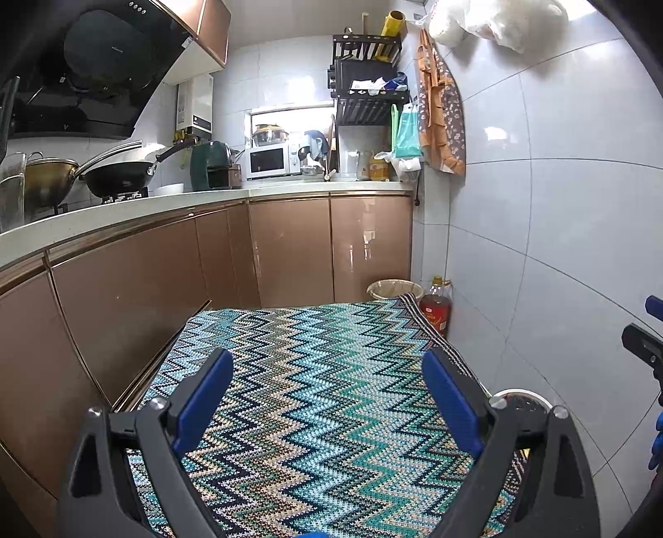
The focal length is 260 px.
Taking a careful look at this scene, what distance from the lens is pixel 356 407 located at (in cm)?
34.6

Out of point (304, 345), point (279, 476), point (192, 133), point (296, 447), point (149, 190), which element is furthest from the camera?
point (192, 133)

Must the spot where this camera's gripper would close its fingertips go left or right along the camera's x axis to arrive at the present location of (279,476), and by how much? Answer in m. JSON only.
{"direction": "left", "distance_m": 0.058}

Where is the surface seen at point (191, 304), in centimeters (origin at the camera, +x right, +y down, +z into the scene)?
(-43.6, 8.3, 72.9)

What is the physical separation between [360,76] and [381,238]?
998 mm

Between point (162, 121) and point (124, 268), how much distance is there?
1.336 metres

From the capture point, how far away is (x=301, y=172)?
1747mm

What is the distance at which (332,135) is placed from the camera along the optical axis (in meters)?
1.676

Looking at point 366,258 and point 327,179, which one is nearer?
point 366,258

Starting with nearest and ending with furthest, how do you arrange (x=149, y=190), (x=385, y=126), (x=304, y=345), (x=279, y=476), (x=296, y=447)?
1. (x=279, y=476)
2. (x=296, y=447)
3. (x=304, y=345)
4. (x=149, y=190)
5. (x=385, y=126)

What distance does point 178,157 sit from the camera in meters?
1.392

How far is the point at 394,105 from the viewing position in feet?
3.470

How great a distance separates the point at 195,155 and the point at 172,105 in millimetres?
528

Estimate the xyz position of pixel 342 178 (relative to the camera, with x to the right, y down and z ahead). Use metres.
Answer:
(0.103, -0.735, 1.765)

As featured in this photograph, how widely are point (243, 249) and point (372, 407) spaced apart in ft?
3.587

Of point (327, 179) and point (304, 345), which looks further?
point (327, 179)

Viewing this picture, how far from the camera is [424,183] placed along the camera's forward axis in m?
1.120

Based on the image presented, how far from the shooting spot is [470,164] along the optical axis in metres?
0.882

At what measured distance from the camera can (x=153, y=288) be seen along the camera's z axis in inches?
21.15

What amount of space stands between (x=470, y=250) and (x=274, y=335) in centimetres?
89.3

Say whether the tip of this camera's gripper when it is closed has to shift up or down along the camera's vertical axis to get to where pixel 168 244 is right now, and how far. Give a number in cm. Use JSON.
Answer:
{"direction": "up", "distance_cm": 13.1}

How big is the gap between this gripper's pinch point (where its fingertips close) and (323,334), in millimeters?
423

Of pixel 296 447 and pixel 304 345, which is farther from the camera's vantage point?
pixel 304 345

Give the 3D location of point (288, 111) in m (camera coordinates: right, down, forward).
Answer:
(-0.315, -1.341, 1.704)

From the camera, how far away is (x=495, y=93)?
1.870 feet

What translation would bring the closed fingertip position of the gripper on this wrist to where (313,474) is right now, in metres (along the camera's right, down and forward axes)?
(-0.017, 0.201, 0.109)

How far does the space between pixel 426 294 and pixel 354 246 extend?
475 mm
